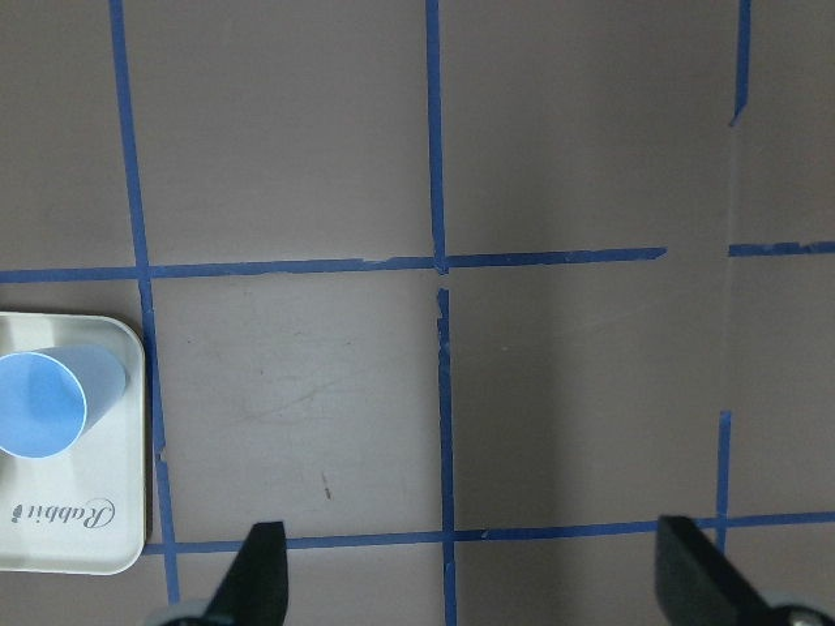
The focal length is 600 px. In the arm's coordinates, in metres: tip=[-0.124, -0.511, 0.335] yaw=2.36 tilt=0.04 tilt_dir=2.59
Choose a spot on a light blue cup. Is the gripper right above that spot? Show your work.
Light blue cup: at (56, 390)
Spot straight below the gripper: (424, 341)
Error right in the picture ~ -0.298 m
Error up in the picture ~ -0.029 m
Picture right, in the arm's axes = (cos(yaw), sin(yaw)) = (cos(2.36), sin(2.36)) = (-0.710, 0.704)
Picture up, in the arm's axes = (-sin(yaw), cos(yaw)) = (-0.704, -0.710)
Move = error right * picture right + error up * picture up = -0.298 * (-0.710, 0.704) + (-0.029) * (-0.704, -0.710) = (0.232, -0.189) m
Goal = tip + move = (-0.124, -0.511) + (0.232, -0.189) = (0.108, -0.700) m
Length of the move = sqrt(0.232**2 + (-0.189)**2) = 0.299 m
Lined up (within 0.02 m)? 0.299 >= 0.02, so no
